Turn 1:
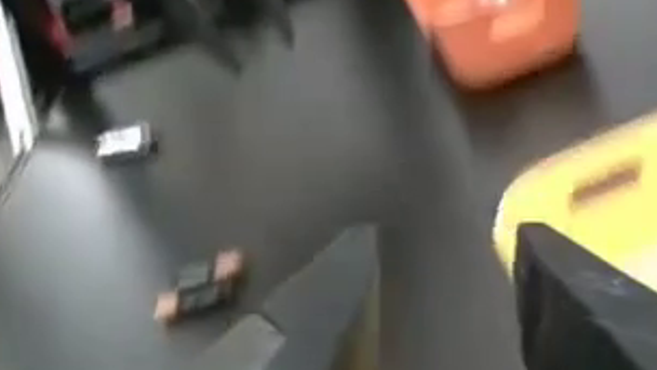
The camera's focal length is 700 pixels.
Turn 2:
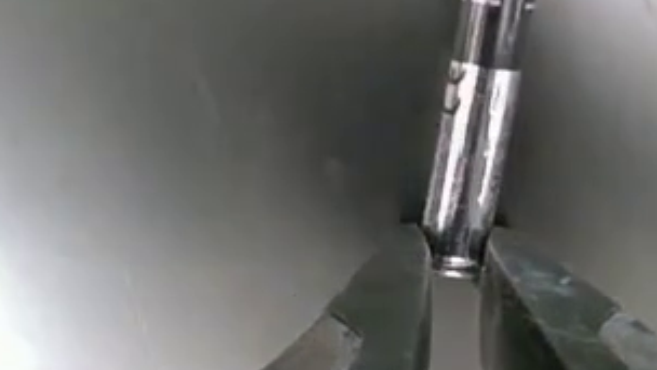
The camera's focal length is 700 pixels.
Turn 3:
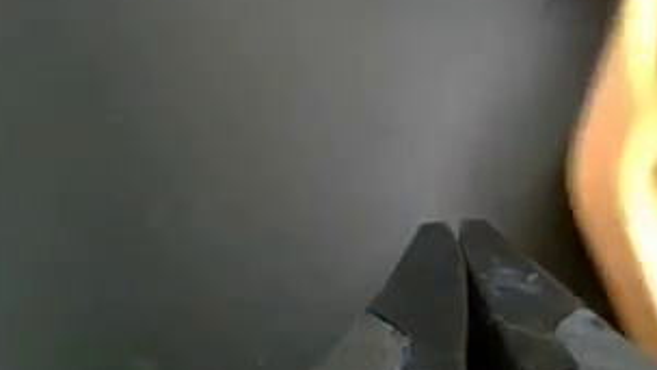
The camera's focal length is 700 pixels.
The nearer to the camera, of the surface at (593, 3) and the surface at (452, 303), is the surface at (452, 303).
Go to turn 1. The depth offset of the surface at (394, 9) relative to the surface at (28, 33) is -12.6cm.
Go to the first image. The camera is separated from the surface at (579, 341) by 8.2cm.
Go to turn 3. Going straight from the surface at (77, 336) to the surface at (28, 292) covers 1.2cm.
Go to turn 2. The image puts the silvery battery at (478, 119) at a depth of 10.2cm.
